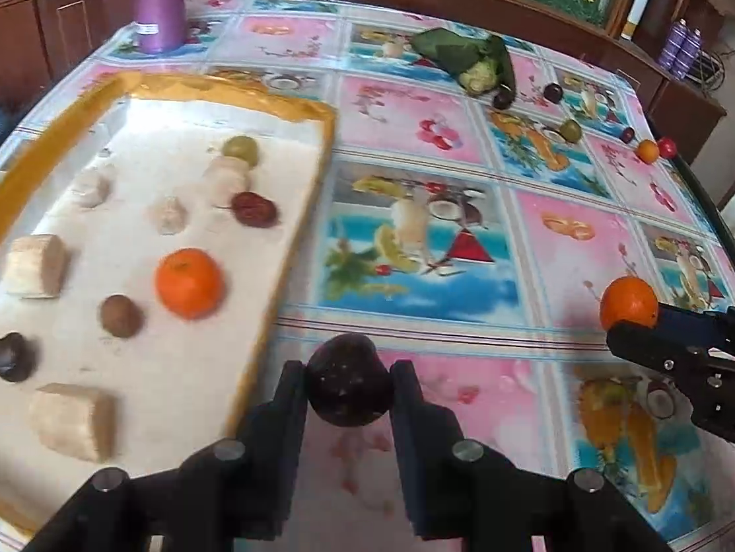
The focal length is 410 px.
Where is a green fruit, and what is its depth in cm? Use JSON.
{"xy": [241, 148], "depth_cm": 26.0}
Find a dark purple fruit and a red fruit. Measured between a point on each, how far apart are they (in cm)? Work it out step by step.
Dark purple fruit: at (348, 380), depth ≈ 11.1 cm
Red fruit: at (254, 208), depth ≈ 23.3 cm
Offset across the image ≈ 8.6 cm
Depth offset = 23.3 − 11.1 = 12.2 cm
Distance = √(offset across the image² + depth offset²) = √(8.6² + 12.2²) = 14.9 cm
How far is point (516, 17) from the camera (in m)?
1.055
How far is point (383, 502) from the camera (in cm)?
15.7
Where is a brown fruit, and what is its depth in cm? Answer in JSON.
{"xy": [121, 316], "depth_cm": 17.7}
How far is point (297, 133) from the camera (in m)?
0.289
